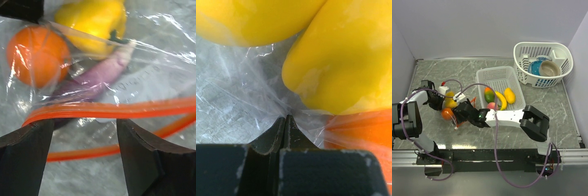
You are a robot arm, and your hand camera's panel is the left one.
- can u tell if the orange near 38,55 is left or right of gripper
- Confirmed: left.
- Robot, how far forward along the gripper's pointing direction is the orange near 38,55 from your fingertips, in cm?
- Close to 6.7 centimeters.
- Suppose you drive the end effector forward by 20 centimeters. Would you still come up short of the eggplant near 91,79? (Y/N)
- N
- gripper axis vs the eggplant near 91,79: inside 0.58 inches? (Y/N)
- N
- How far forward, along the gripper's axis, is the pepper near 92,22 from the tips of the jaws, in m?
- It's 0.103 meters.
